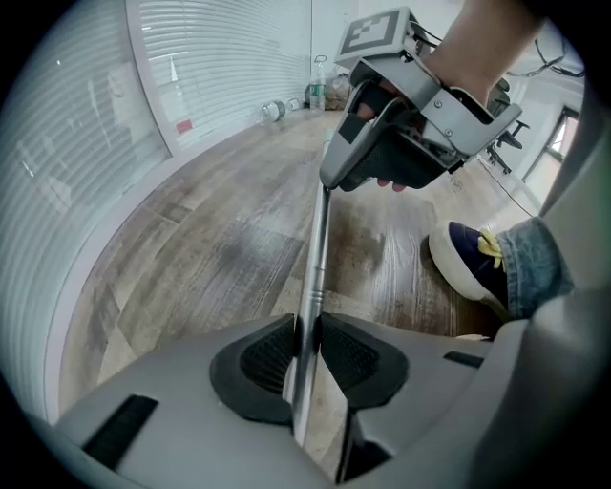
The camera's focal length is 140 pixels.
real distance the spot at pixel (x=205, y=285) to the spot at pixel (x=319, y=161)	29 cm.
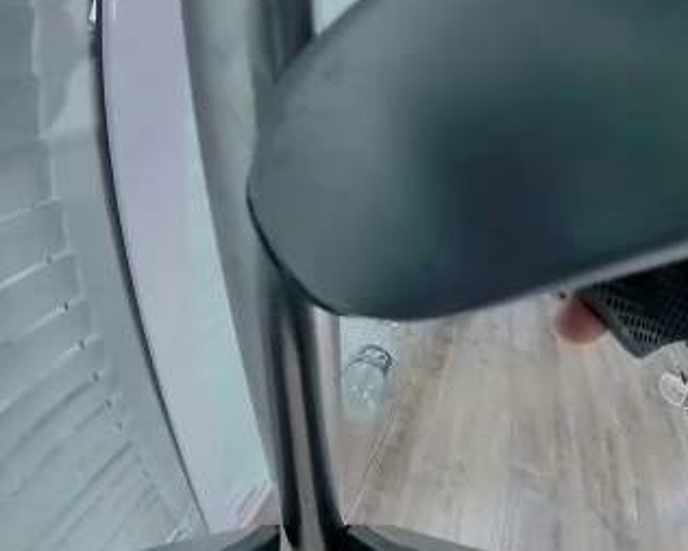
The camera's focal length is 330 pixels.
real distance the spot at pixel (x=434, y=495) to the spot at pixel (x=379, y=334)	45 cm.
